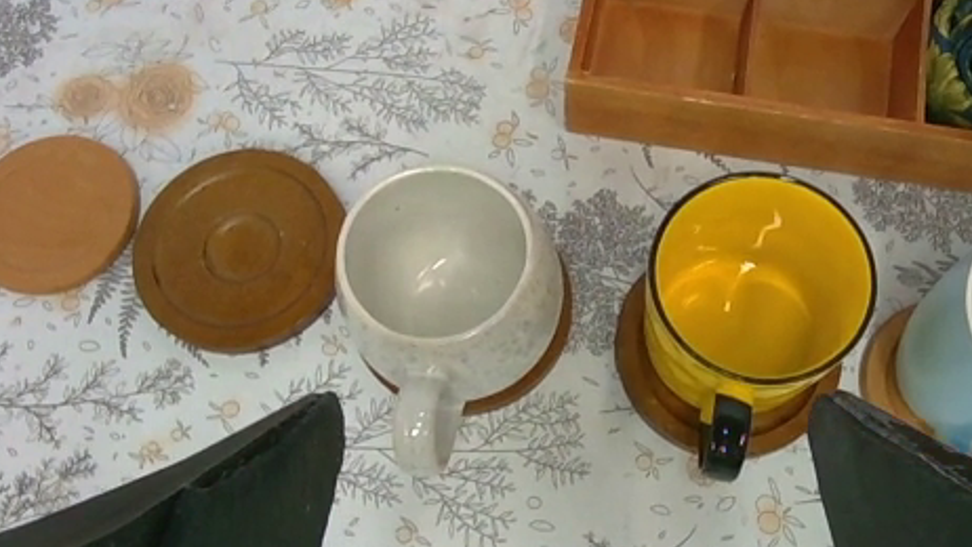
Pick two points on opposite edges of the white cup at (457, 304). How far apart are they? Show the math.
Actual span ≈ 10.0 cm
Opposite edges: (408, 169), (491, 396)
Span in the image = √((491 − 408)² + (396 − 169)²) = 242 px
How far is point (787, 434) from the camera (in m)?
0.385
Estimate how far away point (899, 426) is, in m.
0.122
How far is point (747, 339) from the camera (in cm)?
40.0
